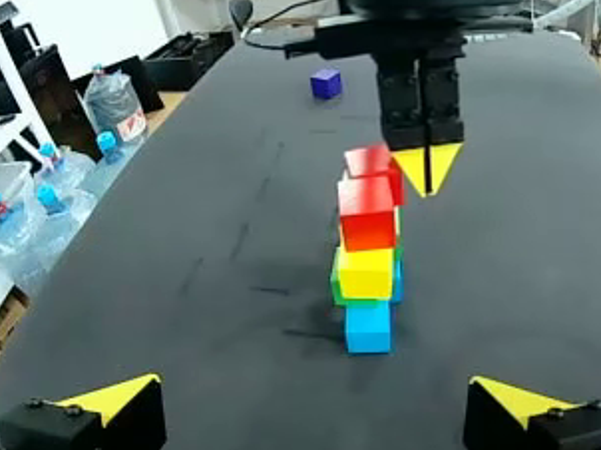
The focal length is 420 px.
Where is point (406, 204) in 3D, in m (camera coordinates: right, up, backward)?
(0.101, 0.020, -0.390)

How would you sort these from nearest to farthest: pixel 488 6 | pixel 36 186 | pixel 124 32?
pixel 488 6
pixel 36 186
pixel 124 32

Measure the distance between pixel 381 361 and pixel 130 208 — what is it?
33.4 centimetres

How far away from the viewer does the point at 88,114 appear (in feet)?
6.295

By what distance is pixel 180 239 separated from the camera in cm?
40.9

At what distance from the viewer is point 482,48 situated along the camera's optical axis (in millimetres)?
621

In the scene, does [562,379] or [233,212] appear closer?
[562,379]

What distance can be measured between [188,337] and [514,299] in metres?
0.264

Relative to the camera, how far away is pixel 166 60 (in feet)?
7.615

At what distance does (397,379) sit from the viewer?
10.72 inches

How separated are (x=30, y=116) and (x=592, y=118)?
1.738 meters

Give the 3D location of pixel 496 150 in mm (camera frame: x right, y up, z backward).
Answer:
(218, 84, -427)

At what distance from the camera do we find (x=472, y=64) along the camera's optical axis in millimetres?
583

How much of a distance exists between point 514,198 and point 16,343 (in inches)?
20.40

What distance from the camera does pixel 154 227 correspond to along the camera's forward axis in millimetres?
429

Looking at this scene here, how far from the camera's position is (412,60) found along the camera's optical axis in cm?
20.4

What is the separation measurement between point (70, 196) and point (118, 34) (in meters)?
1.726

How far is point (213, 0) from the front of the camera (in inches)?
120.44

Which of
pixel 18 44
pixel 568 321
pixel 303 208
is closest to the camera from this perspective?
pixel 568 321

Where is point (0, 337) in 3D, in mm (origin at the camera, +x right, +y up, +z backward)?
(-1120, -413, -1231)

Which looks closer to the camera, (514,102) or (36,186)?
(514,102)

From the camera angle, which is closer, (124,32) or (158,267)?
(158,267)

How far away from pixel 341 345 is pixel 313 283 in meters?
0.063
